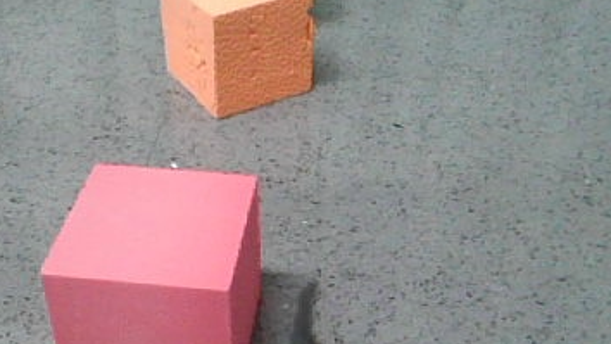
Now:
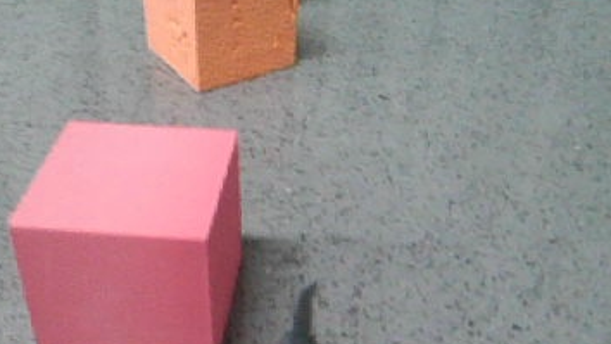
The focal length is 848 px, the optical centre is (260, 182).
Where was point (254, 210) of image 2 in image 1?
[272, 243]
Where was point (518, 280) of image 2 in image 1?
[528, 320]
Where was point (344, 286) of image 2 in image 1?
[359, 323]
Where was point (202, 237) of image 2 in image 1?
[225, 288]
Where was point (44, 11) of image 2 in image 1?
[65, 31]
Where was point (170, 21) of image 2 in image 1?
[188, 48]
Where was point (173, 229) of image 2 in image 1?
[197, 279]
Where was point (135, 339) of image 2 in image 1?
out of view
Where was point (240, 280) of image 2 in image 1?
[259, 317]
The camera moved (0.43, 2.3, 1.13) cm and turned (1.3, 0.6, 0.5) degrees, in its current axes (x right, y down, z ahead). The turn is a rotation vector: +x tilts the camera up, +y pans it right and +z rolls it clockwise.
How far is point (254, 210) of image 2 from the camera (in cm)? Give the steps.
Match in image 1: (272, 243)
Lens distortion: small
With the camera's turn undone = (272, 243) rotated by (-1.3, -0.6, -0.5) degrees = (264, 262)
Shift in y = 262 - 210 = 52 px
Pixels from centre = 262 - 182 = 80 px
Depth = (focal length * move down - pixels from centre * move ahead) / shift = (848 * 2.3 - 80 * 1.13) / 52 = (1950.4 - 90.4) / 52 = 1860 / 52 = 35.8 cm
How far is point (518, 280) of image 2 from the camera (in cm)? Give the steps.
Match in image 1: (528, 320)
Lens distortion: small
With the camera's turn undone = (528, 320) rotated by (-1.3, -0.6, -0.5) degrees = (521, 337)
Shift in y = 337 - 280 = 57 px
Pixels from centre = 337 - 182 = 155 px
Depth = (focal length * move down - pixels from centre * move ahead) / shift = (848 * 2.3 - 155 * 1.13) / 57 = (1950.4 - 175.15) / 57 = 1775.25 / 57 = 31.1 cm
